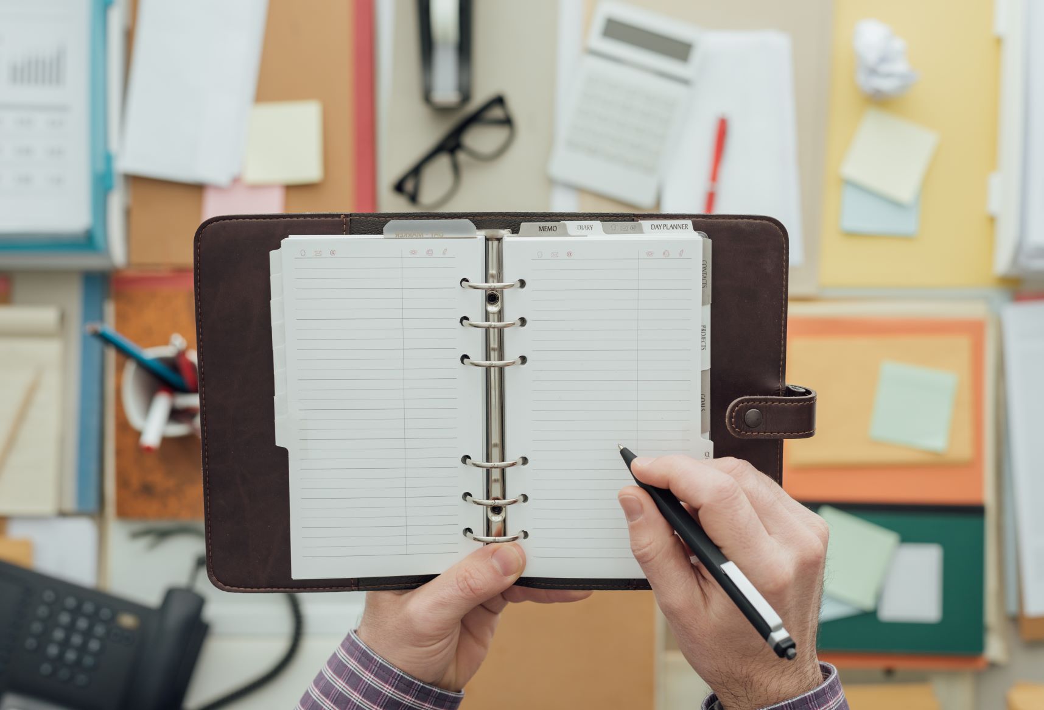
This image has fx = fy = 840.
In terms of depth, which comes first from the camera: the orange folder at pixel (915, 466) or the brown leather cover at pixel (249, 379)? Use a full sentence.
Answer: In this photo, of the orange folder at pixel (915, 466) and the brown leather cover at pixel (249, 379), the one closer to the camera is the brown leather cover.
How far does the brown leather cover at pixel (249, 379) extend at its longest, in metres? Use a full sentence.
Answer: In real life, the brown leather cover at pixel (249, 379) is about 0.315 metres long.
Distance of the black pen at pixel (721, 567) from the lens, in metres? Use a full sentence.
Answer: Relative to the camera, the black pen at pixel (721, 567) sits at a depth of 0.388 metres.
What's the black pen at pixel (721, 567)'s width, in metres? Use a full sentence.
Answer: To fit around the black pen at pixel (721, 567), the fingers should spread 0.010 metres.
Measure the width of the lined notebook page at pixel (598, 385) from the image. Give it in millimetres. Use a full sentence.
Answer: A gripper closing on the lined notebook page at pixel (598, 385) needs an opening of about 100 millimetres.
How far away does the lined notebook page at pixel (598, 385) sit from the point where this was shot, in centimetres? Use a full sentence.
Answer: The estimated depth of the lined notebook page at pixel (598, 385) from the camera is 43.9 centimetres.
